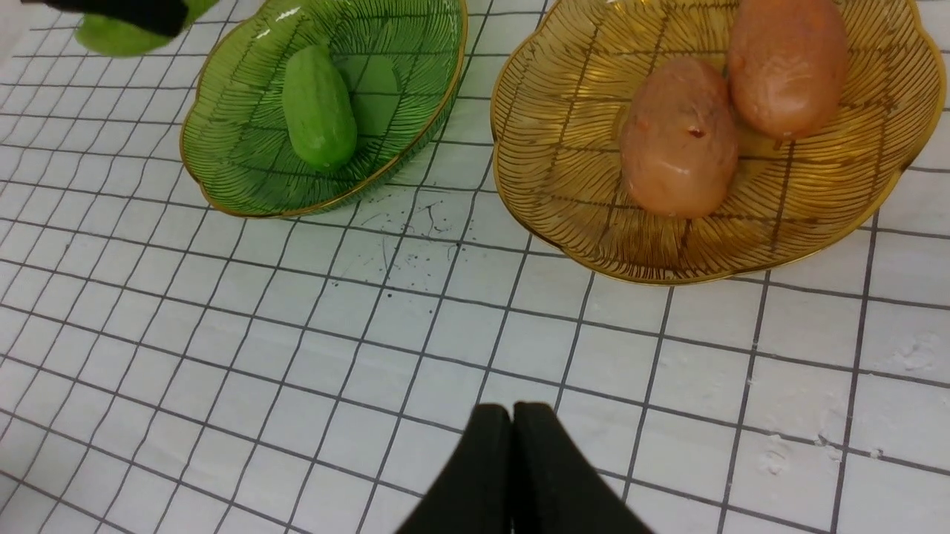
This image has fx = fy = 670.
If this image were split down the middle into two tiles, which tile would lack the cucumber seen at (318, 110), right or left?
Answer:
right
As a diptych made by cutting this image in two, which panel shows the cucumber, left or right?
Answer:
left
